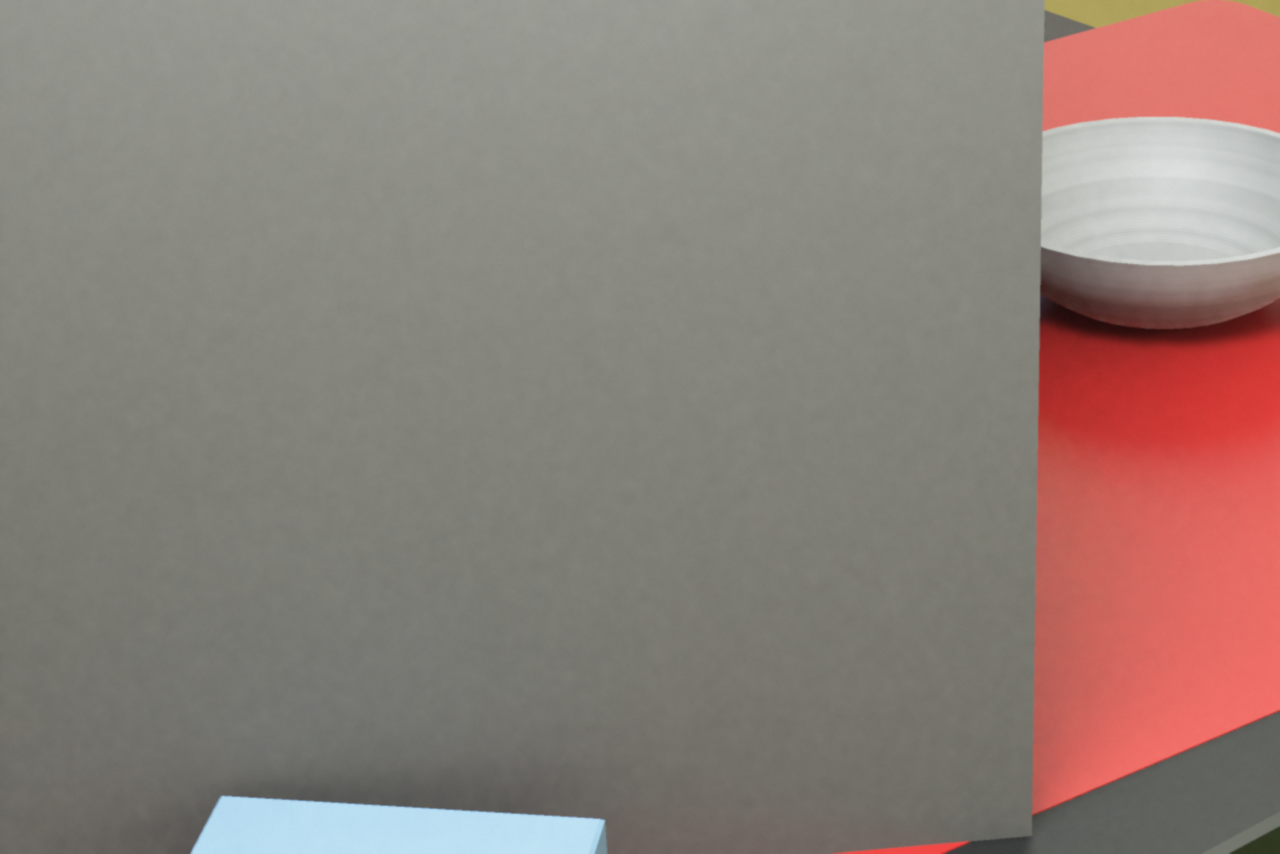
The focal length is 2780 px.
> Can you measure the spot at <919, 365> to the bowl at <1160, 217>? Report lengths in cm. A rough figure will do. Digits only.
37
> distance from camera to the spot at <539, 716>? Report lengths in cm. A rough figure will do. Digits only.
61
> Can you tell me which is farther away, the bowl at <1160, 217> or the spot at <442, 583>?
bowl at <1160, 217>
> Determine whether the spot at <1222, 655> is positioned farther from the camera than the spot at <919, 365>.
yes
